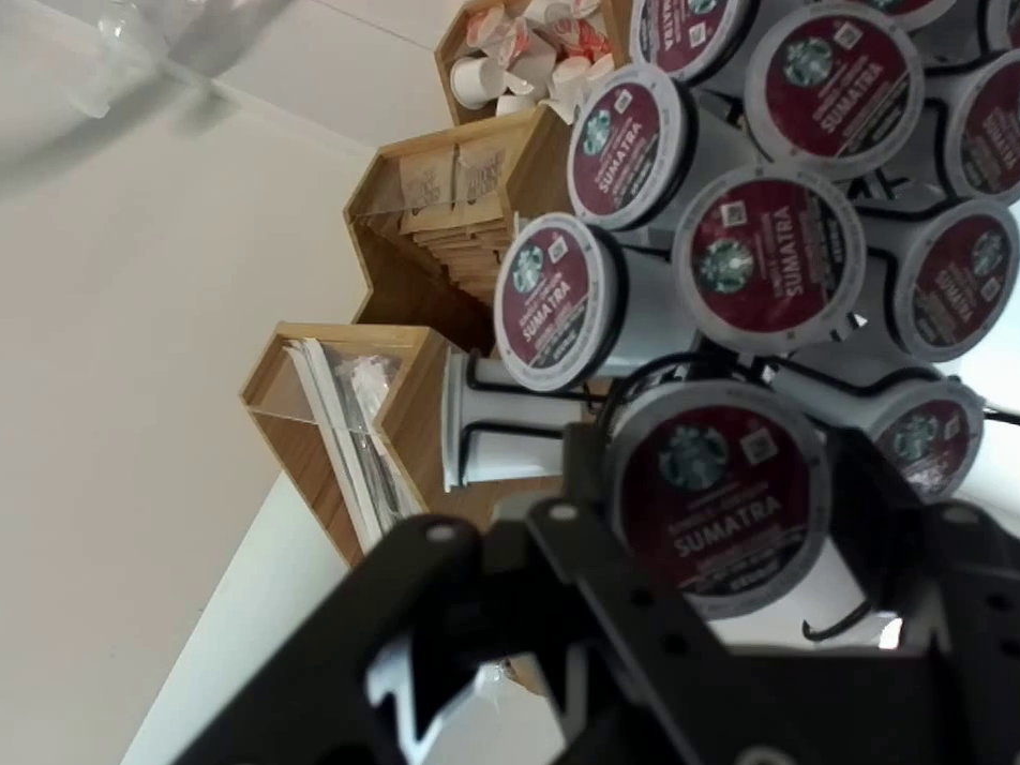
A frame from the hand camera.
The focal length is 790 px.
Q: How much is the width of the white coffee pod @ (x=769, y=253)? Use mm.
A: Somewhere near 49 millimeters.
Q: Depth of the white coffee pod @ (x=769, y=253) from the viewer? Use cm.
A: Maybe 20.3 centimeters.
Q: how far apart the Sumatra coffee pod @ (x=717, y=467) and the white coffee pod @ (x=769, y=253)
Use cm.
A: It's about 7.5 centimeters.
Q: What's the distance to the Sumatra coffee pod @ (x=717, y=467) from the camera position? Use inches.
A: 6.0 inches.
